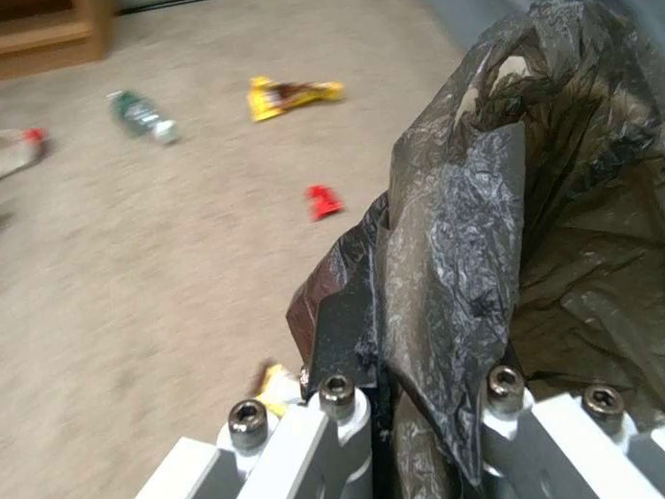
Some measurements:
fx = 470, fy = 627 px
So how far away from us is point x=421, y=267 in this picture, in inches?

Approximately 4.6 in

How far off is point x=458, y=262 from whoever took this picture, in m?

Approximately 0.116 m

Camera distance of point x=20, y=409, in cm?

Approximately 61.9 cm

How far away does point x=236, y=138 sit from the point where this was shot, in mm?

Approximately 971 mm

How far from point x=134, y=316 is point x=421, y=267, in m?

Approximately 0.660 m

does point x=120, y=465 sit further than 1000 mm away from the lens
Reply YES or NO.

NO

